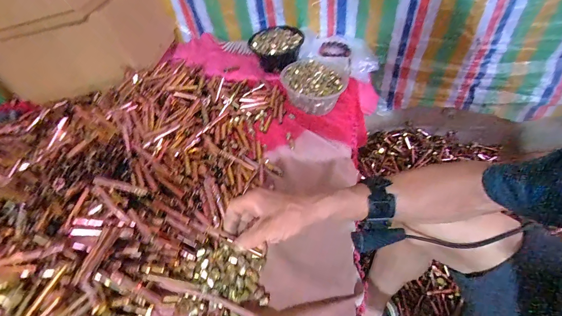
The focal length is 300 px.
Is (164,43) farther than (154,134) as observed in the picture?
Yes

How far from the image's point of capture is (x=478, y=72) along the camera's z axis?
97.5 centimetres

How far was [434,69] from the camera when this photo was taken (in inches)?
41.71

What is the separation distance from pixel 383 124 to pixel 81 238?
116.6 centimetres

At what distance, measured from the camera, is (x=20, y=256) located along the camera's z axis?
0.415m

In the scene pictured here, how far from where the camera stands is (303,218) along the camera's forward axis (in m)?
0.388

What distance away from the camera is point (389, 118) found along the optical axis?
4.116ft

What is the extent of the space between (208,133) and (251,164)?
0.442 feet

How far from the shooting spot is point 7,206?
44.8 centimetres

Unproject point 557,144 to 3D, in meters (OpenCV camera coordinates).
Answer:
(1.099, -0.053, 1.177)

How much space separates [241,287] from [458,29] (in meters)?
0.991

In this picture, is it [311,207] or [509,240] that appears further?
[509,240]

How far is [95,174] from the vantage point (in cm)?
49.4

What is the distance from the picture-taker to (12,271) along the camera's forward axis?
1.314 ft

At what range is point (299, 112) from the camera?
75.8 cm

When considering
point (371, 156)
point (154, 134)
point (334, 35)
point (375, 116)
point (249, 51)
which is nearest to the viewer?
point (154, 134)

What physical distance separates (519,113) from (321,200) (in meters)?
1.076

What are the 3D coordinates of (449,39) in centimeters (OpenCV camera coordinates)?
(55.0, -38.7, 96.5)

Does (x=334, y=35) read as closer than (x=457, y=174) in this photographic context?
No

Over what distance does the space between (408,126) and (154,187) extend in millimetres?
1100

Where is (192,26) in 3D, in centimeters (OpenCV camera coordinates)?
(-29.7, -44.3, 99.4)

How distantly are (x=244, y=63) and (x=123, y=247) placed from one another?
62.2 cm

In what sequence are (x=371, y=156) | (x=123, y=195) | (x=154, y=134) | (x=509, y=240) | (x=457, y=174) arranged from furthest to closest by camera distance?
(x=371, y=156)
(x=154, y=134)
(x=123, y=195)
(x=509, y=240)
(x=457, y=174)
